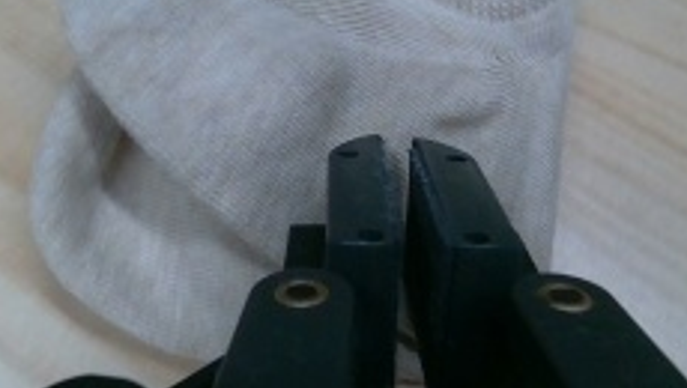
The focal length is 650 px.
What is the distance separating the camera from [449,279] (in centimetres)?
7.3

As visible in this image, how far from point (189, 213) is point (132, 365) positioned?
0.024m

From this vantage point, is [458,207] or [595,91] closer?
[458,207]

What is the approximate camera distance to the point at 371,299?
75 millimetres

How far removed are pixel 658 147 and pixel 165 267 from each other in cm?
9.7

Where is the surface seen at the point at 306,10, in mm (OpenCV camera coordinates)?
(-6, -29, 101)

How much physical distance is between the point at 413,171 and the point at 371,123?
1.3 centimetres

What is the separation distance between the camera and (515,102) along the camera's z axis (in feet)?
0.348

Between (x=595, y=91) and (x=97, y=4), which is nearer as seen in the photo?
(x=97, y=4)

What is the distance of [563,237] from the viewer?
0.388 ft

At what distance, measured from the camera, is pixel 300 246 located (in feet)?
0.277

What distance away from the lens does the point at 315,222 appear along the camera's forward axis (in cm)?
9.7

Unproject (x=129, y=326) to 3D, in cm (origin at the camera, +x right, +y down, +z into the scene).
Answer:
(-3.1, 1.9, 9.4)

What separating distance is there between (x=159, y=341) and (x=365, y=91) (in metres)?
0.048

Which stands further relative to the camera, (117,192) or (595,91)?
(595,91)

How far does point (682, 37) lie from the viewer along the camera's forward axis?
13.9cm

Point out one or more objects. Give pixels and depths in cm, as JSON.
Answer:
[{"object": "bunched beige fabric sock", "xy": [309, 67], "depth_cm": 9.7}]

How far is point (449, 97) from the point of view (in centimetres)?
10.3
